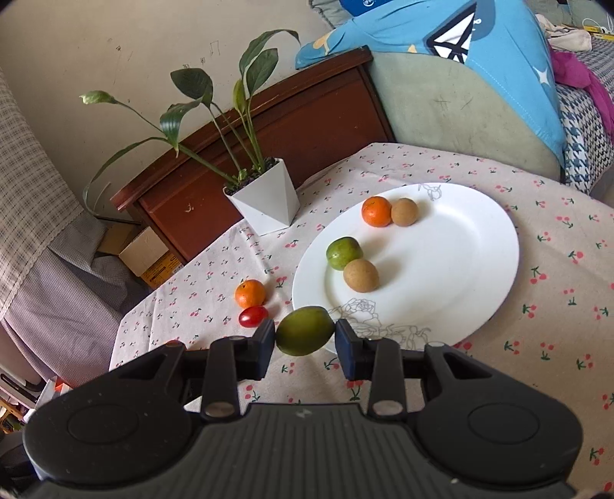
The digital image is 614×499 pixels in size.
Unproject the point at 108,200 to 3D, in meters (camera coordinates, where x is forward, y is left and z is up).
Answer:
(0.723, 0.601, 0.177)

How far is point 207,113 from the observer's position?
28.08 inches

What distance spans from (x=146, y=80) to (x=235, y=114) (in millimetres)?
505

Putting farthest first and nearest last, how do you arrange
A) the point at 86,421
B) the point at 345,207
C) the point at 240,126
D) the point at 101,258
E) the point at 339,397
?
the point at 101,258, the point at 240,126, the point at 345,207, the point at 339,397, the point at 86,421

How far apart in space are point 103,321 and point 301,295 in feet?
1.599

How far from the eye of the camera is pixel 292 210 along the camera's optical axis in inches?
16.11

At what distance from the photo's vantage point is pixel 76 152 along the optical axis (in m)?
0.617

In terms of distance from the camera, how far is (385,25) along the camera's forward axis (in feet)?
1.012

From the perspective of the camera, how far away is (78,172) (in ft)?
2.126

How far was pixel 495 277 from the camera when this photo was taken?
16.8 centimetres

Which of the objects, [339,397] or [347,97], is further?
[347,97]

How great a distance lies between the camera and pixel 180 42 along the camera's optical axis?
58.1 centimetres

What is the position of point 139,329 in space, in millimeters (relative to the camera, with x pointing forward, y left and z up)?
(379, 251, -110)

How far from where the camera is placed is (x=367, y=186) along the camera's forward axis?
0.379 m

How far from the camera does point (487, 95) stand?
0.825 ft

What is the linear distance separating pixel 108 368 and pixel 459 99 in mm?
828

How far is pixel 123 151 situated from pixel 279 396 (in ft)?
1.159

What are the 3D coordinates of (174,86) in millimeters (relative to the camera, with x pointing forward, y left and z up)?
(645, 362, 484)

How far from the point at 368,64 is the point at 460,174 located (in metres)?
0.290

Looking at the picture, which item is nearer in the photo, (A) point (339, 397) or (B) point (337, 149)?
(A) point (339, 397)

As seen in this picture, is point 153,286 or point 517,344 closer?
point 517,344

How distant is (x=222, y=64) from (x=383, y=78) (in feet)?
1.652

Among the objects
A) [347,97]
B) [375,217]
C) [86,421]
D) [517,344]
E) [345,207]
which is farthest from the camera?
[347,97]
